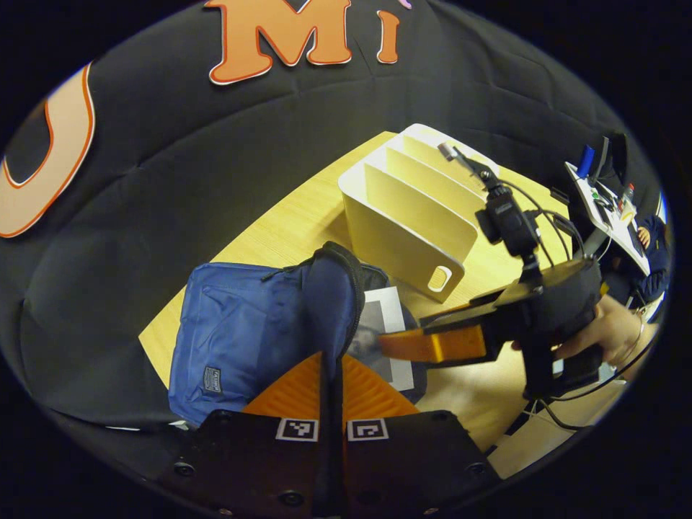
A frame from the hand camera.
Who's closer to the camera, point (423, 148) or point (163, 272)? Point (163, 272).
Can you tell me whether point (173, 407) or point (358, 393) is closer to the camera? Point (358, 393).
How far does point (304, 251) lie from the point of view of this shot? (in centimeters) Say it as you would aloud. Fifty centimetres.
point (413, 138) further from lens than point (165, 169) Yes.
